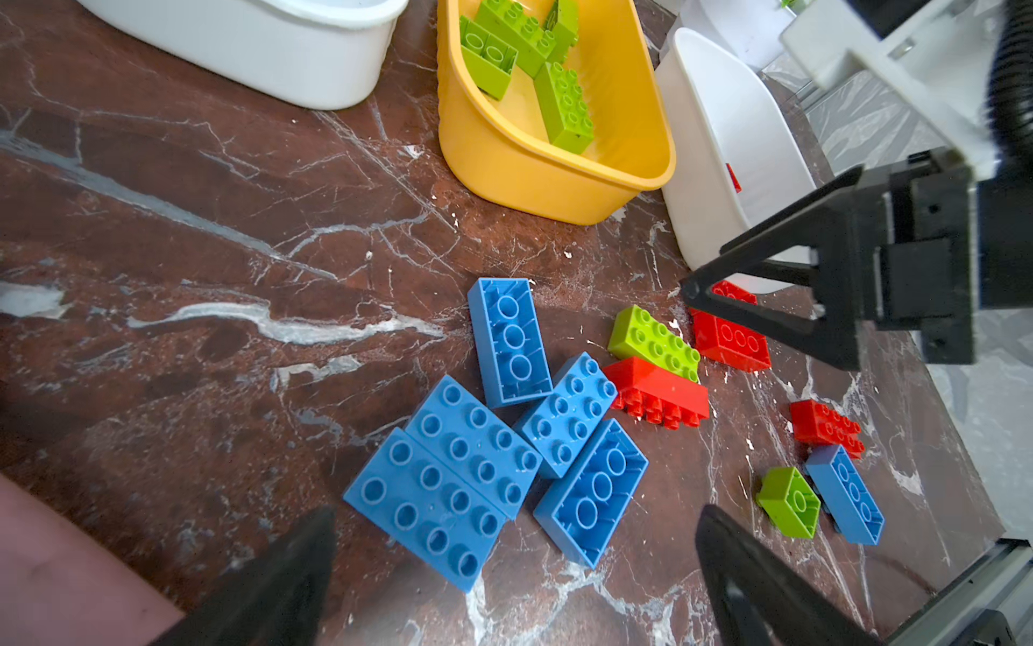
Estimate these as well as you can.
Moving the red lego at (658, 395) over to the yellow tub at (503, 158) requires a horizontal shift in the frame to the left.
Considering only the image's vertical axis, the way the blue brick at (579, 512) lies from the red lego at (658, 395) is down.
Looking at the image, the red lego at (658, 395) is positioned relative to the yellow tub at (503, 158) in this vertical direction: down.
